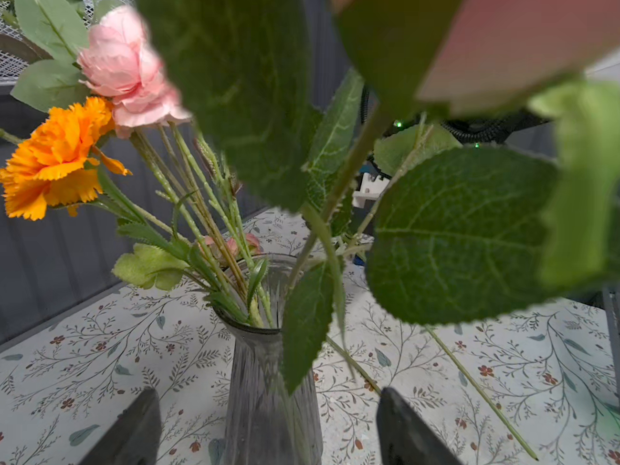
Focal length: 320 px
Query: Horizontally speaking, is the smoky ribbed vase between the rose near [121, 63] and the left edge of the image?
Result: no
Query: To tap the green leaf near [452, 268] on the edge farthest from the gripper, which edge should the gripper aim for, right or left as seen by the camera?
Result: right
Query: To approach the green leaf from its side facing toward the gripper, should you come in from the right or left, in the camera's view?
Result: left
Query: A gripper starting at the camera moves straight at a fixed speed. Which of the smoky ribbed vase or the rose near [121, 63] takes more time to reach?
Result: the smoky ribbed vase
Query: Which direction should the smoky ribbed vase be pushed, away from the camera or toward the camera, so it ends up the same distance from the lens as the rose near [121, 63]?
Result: toward the camera
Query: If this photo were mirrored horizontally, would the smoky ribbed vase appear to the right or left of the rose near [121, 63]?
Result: left
